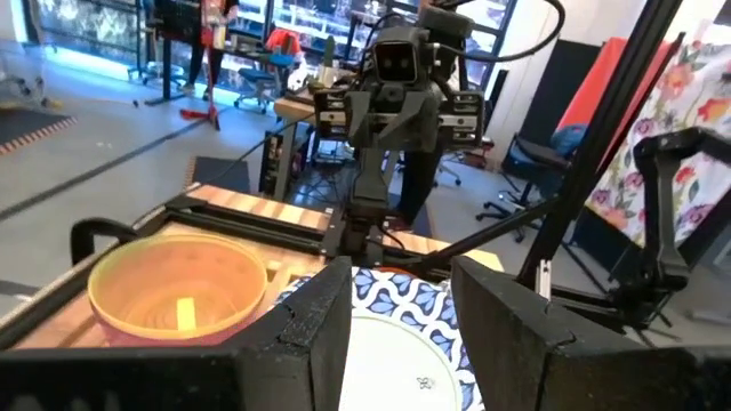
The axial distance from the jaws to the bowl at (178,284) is 0.184 m.
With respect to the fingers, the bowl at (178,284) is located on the left.
